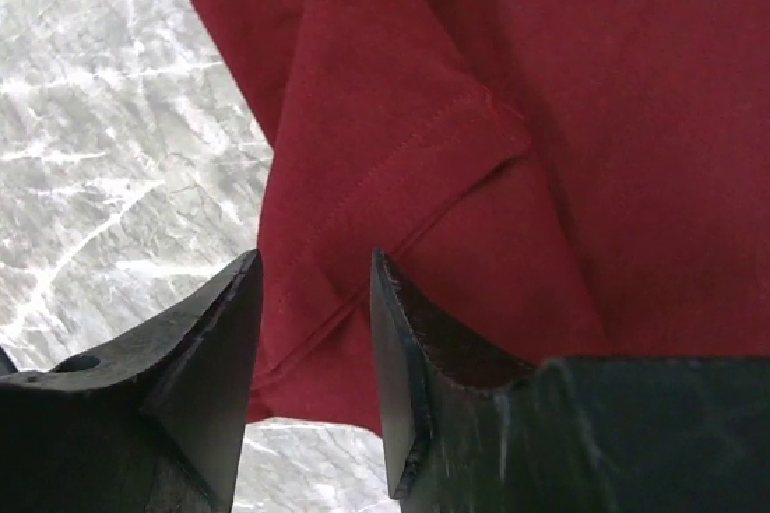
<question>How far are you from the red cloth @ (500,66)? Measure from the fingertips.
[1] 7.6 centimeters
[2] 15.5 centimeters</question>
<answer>[1] 7.6 centimeters</answer>
